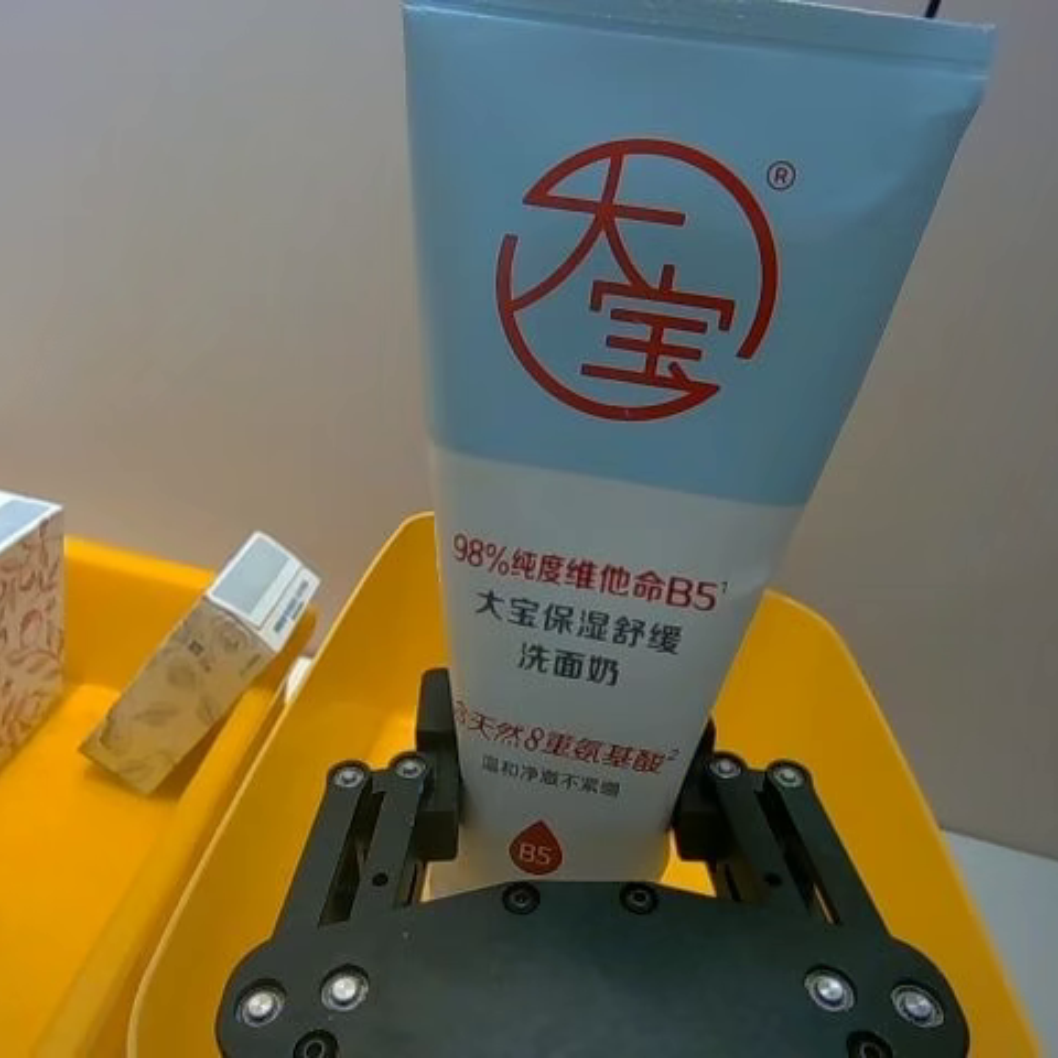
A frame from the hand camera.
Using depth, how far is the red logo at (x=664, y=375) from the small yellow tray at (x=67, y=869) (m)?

Looks like 0.32 m.

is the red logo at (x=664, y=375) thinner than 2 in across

Yes

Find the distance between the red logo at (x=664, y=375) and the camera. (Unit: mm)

98 mm or so.

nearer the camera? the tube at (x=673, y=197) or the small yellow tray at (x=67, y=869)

The tube, it seems.

